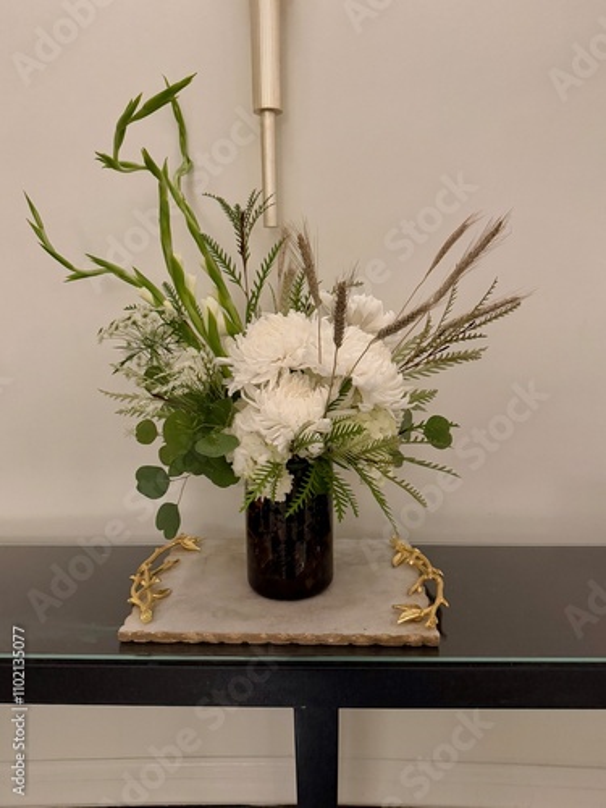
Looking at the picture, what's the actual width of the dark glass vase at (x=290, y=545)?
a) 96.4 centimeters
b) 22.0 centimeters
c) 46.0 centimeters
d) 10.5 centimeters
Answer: d
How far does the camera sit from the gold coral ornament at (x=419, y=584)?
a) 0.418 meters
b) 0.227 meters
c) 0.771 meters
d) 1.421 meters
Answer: d
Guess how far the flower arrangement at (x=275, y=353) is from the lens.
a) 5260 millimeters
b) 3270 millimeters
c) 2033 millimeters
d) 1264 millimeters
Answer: d
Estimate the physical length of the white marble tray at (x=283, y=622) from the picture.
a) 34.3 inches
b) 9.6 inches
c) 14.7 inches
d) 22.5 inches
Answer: c
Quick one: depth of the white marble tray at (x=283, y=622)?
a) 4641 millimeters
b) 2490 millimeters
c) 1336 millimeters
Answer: c
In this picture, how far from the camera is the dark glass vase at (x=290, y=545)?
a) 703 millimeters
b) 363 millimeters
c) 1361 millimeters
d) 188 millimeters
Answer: c
